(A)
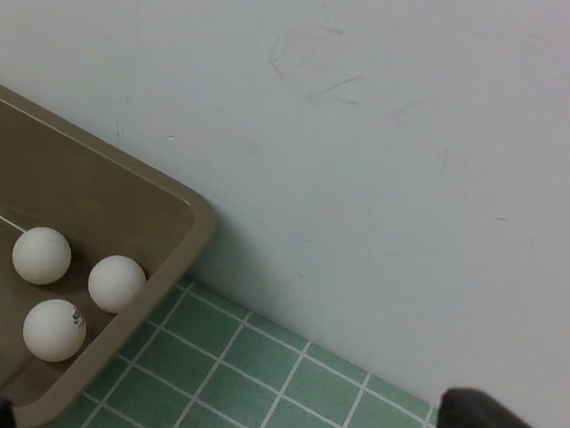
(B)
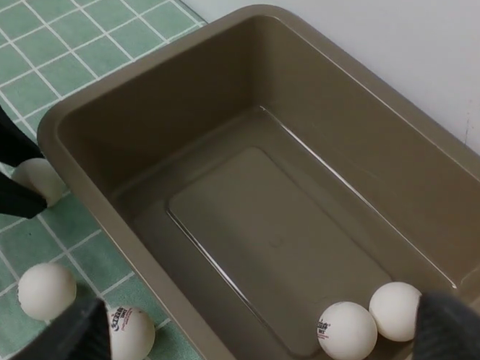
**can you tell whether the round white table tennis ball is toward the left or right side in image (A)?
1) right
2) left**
2)

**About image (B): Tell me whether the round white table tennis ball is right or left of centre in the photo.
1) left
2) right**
2)

